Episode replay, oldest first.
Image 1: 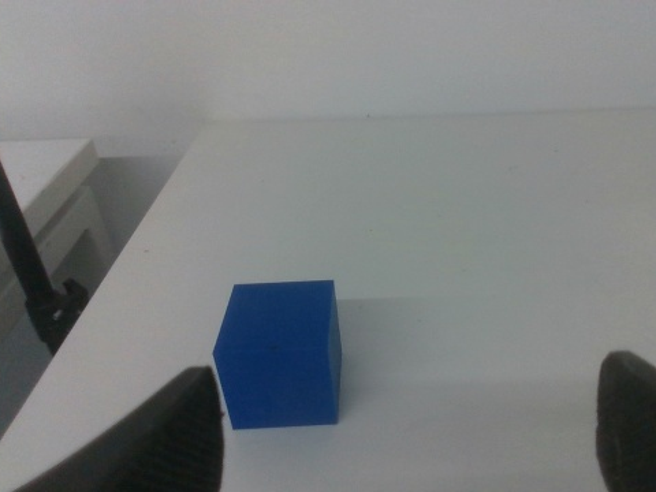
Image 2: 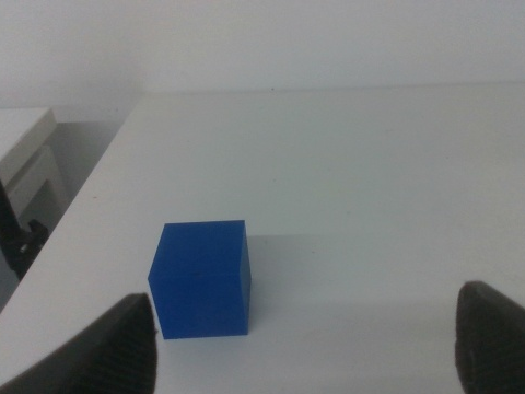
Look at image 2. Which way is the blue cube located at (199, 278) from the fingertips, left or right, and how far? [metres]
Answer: About 0.055 meters left.
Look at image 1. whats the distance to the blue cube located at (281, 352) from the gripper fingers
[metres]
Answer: It measures 0.159 meters.
